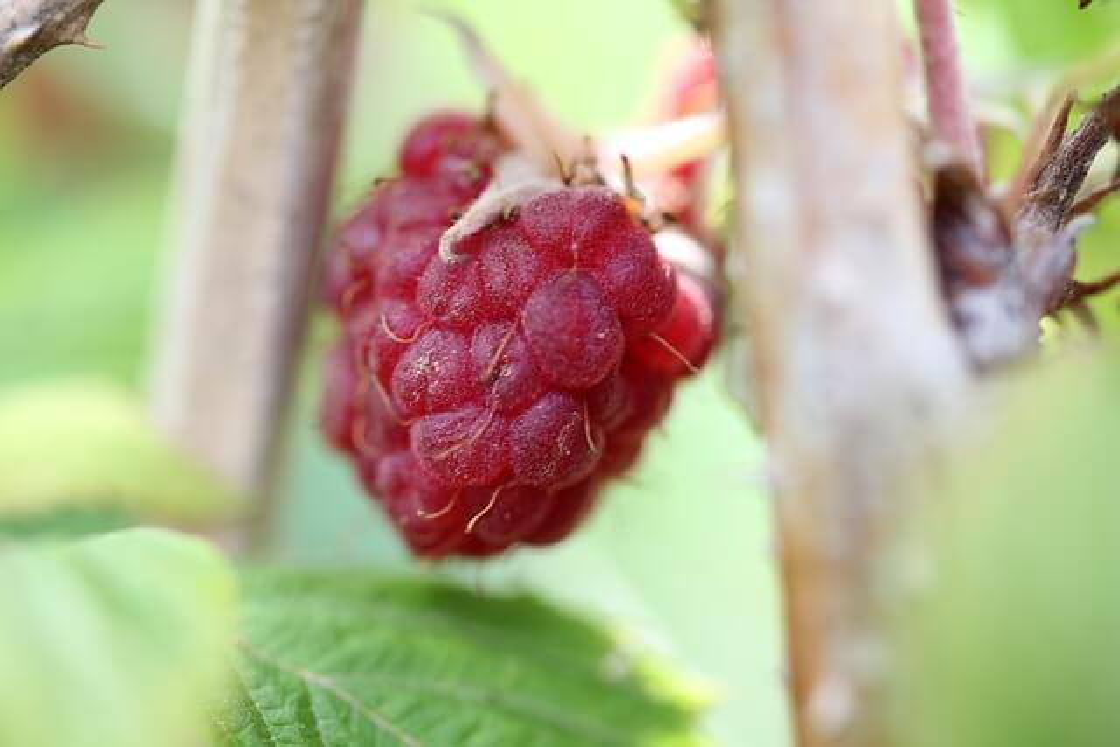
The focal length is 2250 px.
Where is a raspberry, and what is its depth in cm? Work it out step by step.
Pixel: (497, 347)
Endpoints: (483, 123), (501, 550)
Size in pixels = sqrt((501 - 483)^2 + (550 - 123)^2) = 427 px
Actual size ≈ 1.9 cm
Depth = focal length * actual size / size in pixels = 2250 * 1.9 / 427 = 10.0 cm
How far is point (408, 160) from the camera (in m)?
0.110
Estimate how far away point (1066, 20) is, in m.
0.131
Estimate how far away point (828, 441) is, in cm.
7.9
